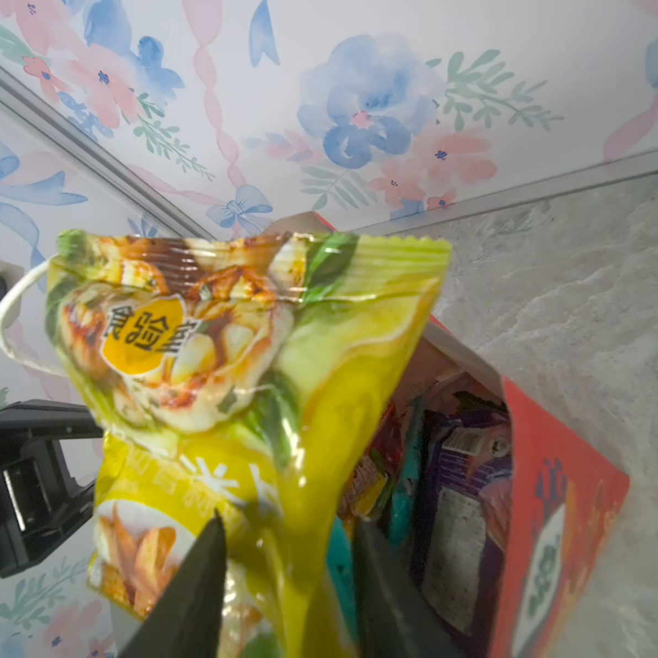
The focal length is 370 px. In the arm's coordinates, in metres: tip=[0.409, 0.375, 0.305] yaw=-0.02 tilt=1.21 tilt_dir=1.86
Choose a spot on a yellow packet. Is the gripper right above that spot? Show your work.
Yellow packet: pixel (235, 350)
Going straight down, the gripper lands at: (285, 540)
Gap right in the picture ~ 0.003 m
Gap up in the picture ~ 0.040 m
Picture right, in the arm's axes = (cos(yaw), sin(yaw)) = (cos(-0.02), sin(-0.02)) = (1.000, -0.020)
Picture up, in the arm's axes = (-sin(yaw), cos(yaw)) = (0.020, 1.000)
Move = gap right * picture right + gap up * picture up = 0.003 * (1.000, -0.020) + 0.040 * (0.020, 1.000) = (0.004, 0.040) m
New position = tip + move = (0.409, 0.375) + (0.004, 0.040) = (0.413, 0.415) m
Distance to move = sqrt(0.004**2 + 0.040**2) = 0.040 m
Lined up (within 0.02 m)? 0.040 >= 0.02, so no
